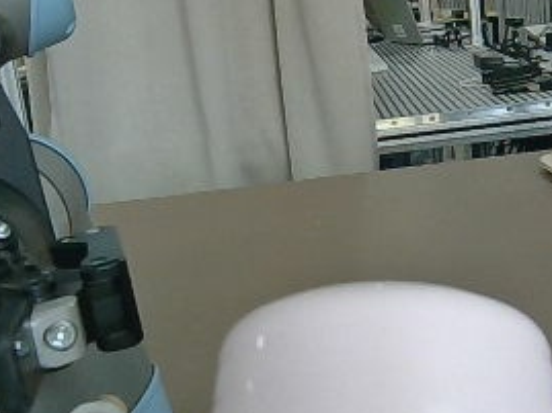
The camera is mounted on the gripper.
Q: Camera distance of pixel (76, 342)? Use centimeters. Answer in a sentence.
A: The depth is 25 cm.
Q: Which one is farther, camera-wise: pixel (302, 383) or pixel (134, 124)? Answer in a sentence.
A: That would be pixel (134, 124).
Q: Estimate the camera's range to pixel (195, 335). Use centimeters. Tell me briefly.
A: Estimated at 84 cm.
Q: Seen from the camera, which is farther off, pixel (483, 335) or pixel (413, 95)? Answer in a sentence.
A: Pixel (413, 95) is the more distant one.
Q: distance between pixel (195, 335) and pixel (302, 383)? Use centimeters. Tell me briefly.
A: Best guess: 71 cm.
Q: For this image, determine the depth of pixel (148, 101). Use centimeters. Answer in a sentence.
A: Pixel (148, 101) sits about 196 cm away.
